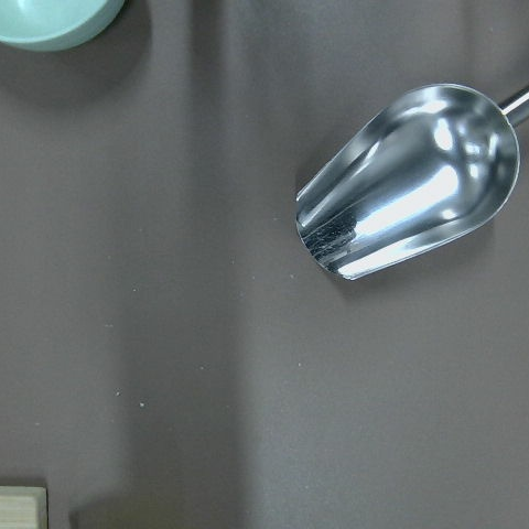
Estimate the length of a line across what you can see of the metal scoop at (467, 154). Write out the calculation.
Actual span ~ 9.3 cm
Edges: (437, 84), (493, 215)
Span in the image = sqrt((493 - 437)**2 + (215 - 84)**2) = 142 px
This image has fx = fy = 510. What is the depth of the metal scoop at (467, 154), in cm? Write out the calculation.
Distance = focal length * actual span / span in the image = 510 * 9.3 / 142 = 33.4 cm
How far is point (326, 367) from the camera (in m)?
0.364
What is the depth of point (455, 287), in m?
0.361
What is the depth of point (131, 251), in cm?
37.4
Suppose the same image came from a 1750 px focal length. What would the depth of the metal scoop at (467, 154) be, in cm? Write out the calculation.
Distance = focal length * actual span / span in the image = 1750 * 9.3 / 142 = 114.6 cm
